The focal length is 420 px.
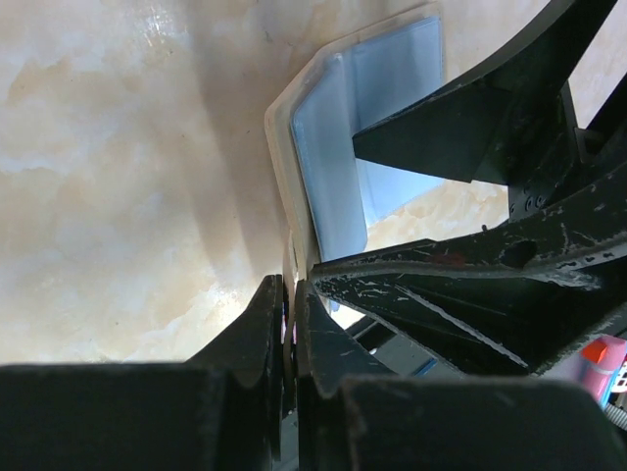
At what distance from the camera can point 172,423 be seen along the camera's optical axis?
3.0 cm

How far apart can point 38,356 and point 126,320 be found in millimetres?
34

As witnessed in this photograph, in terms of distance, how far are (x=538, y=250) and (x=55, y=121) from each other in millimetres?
146

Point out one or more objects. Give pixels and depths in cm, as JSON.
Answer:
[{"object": "table", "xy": [13, 147], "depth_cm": 12.5}]

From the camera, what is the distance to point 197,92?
6.23 inches

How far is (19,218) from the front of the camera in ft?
0.43

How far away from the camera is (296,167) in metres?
0.15

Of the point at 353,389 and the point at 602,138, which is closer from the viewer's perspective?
the point at 353,389

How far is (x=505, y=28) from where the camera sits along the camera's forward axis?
27.6cm

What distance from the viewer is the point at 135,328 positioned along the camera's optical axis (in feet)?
0.57

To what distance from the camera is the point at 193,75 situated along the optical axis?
6.09 inches

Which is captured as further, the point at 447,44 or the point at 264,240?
the point at 447,44

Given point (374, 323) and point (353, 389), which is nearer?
point (353, 389)

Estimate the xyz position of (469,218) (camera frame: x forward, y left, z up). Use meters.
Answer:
(0.332, -0.119, 0.013)

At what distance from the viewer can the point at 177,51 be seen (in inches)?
5.84

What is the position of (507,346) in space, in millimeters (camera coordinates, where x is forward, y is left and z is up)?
(136, -61, -35)

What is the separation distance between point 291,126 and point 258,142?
0.153 feet

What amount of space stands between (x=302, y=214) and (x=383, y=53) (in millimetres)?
102
